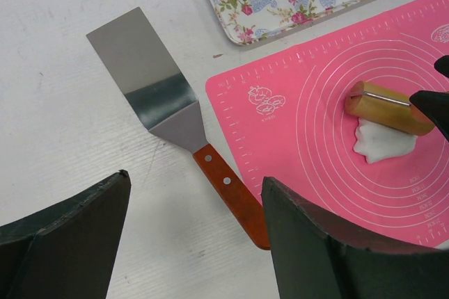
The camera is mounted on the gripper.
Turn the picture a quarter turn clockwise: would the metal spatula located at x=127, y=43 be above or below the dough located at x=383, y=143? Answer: above
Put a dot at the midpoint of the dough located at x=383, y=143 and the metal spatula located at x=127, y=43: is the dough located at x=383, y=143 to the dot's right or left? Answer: right
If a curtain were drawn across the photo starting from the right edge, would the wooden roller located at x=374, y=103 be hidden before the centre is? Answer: yes
